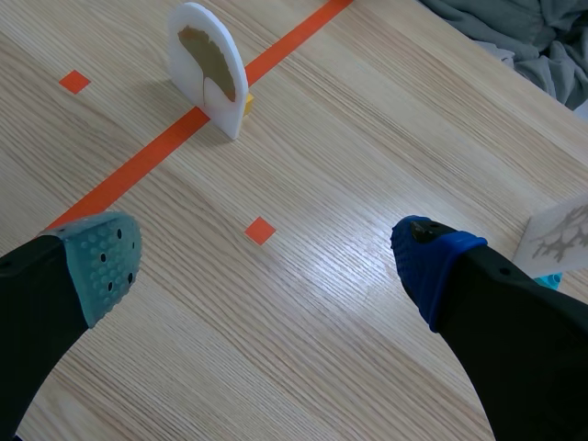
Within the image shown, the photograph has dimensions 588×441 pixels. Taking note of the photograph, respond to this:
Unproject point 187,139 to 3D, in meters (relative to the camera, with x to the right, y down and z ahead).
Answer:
(-0.101, -0.072, 0.326)

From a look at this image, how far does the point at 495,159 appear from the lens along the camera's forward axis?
1.316ft

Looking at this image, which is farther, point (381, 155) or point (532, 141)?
point (532, 141)

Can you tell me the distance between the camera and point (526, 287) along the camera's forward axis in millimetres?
70

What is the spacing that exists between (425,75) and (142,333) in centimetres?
40.3

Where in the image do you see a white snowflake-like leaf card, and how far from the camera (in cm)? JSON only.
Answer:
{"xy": [560, 234], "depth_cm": 31.5}

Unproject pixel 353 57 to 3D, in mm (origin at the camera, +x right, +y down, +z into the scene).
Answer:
(62, -186, 411)

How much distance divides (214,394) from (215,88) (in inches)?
9.49

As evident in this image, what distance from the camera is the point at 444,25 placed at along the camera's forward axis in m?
0.47

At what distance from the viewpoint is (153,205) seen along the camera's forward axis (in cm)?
29.6

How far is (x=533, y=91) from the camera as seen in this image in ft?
1.50

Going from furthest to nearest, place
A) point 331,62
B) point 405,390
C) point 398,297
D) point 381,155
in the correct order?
point 331,62
point 381,155
point 398,297
point 405,390

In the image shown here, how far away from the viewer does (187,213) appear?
0.984 ft

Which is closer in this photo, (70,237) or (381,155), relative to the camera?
(70,237)

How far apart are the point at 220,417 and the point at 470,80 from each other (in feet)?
1.49

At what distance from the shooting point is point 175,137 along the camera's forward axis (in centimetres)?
32.4

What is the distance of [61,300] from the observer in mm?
85

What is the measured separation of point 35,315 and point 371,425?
0.26 m
